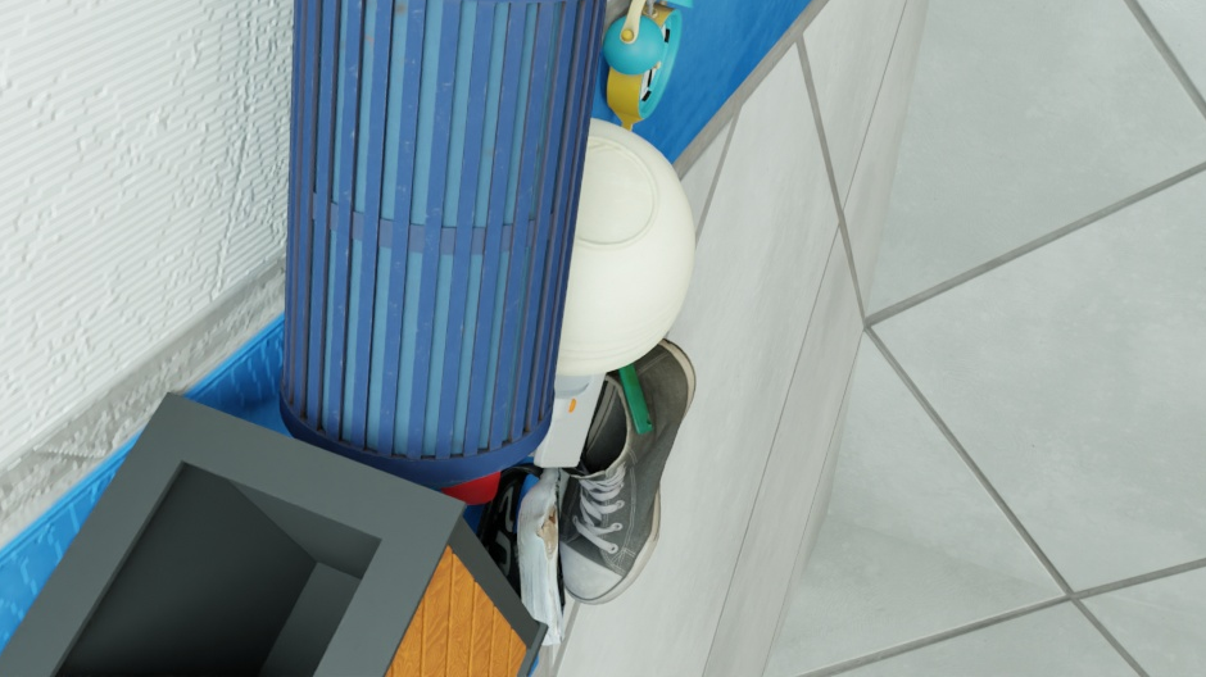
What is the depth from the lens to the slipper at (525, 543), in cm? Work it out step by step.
Opposite edges: (540, 469), (545, 645)
True size across the view ≈ 11.9 cm
Size in pixels = √((545 - 540)² + (645 - 469)²) = 176 px
Focal length ≈ 1180 px
Depth = focal length × true size / size in pixels = 1180 × 11.9 / 176 = 79.8 cm
